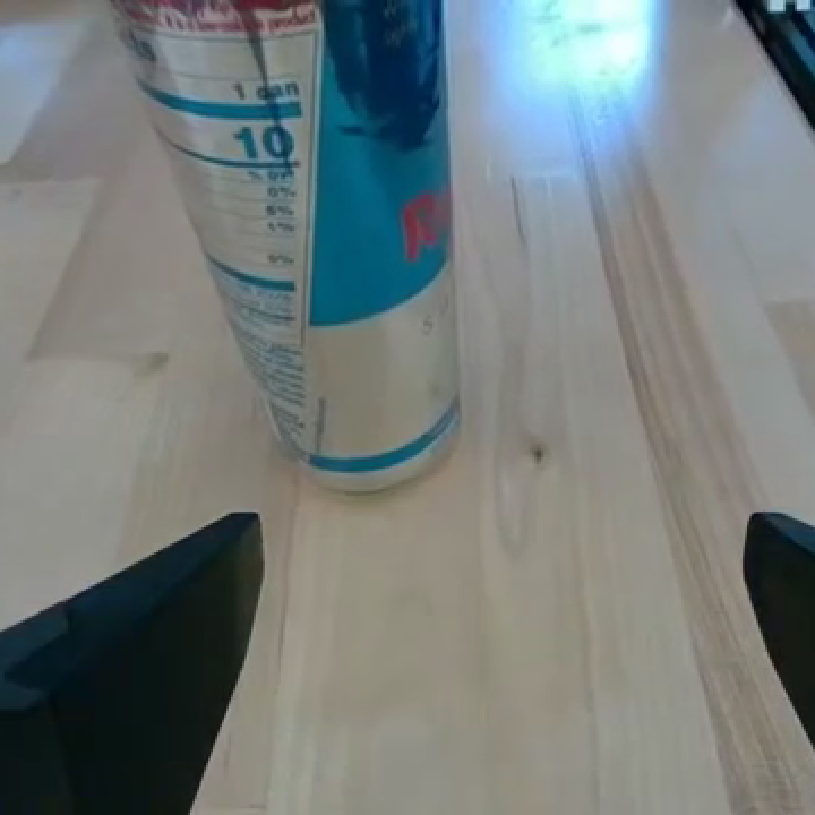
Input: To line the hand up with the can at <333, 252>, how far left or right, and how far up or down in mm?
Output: left: 28, up: 37
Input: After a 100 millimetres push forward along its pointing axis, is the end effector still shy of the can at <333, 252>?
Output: No.
